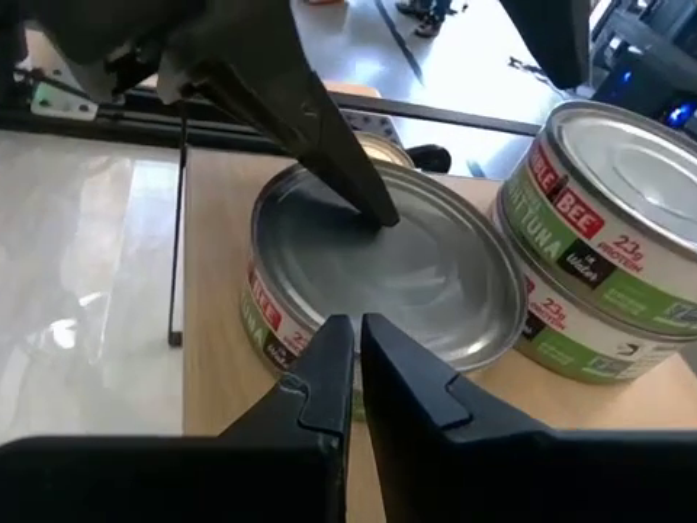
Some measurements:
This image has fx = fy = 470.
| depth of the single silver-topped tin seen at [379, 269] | 133 millimetres |
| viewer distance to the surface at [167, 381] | 275 millimetres |
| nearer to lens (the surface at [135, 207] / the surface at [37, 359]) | the surface at [37, 359] |
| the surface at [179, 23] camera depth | 93 millimetres |
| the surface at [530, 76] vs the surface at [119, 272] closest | the surface at [119, 272] |
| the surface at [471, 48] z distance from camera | 3368 millimetres |
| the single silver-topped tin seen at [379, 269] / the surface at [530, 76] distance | 3657 millimetres |
